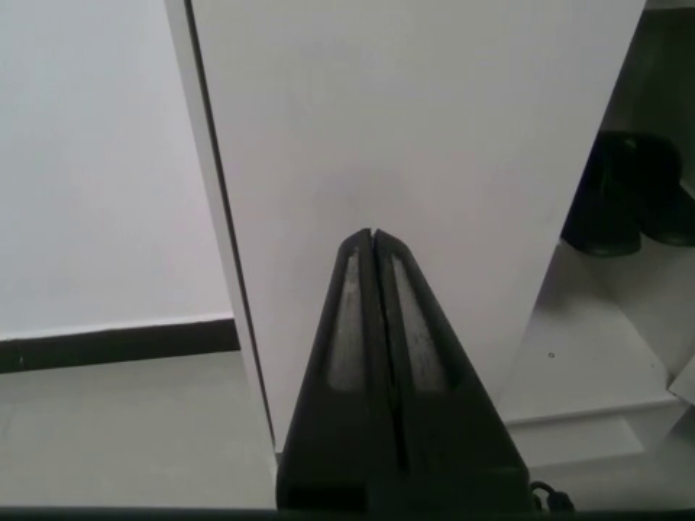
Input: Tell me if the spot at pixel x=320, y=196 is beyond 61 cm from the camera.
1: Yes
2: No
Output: 2
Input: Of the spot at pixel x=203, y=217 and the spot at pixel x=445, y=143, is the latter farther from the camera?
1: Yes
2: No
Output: 2
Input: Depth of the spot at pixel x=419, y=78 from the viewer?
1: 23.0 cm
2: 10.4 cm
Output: 1
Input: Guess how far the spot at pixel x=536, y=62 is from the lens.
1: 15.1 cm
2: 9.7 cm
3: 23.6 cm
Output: 3
